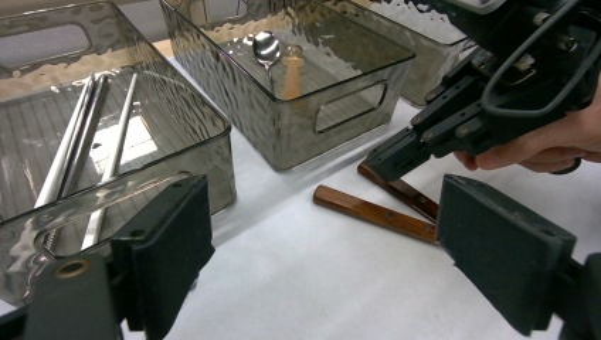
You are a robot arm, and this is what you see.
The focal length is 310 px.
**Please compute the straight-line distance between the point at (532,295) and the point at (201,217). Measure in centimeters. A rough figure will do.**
About 8 cm, straight-line.

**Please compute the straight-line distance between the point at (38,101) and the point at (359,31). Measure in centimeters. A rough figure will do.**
About 35 cm, straight-line.

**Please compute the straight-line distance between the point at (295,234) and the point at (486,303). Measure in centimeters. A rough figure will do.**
About 14 cm, straight-line.

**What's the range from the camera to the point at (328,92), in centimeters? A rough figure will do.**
Close to 24 cm.

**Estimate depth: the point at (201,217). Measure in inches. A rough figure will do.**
Close to 4 in.

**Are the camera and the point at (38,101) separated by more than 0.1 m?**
Yep.

